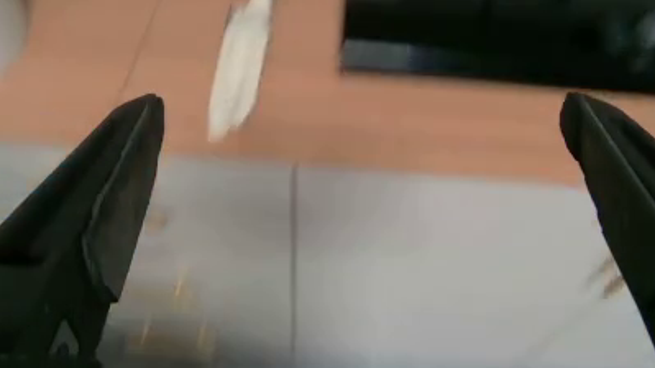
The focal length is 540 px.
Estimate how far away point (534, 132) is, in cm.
48.3
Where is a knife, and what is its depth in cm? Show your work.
Pixel: (242, 64)
Edge pixels: (223, 35), (268, 44)
Apparent size = √((268 - 223)² + (44 - 35)²) = 46 px
Actual size ≈ 4.5 cm
Depth = focal length · actual size / apparent size = 540 · 4.5 / 46 = 52.8 cm
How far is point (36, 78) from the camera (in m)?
0.48
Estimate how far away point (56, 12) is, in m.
0.53
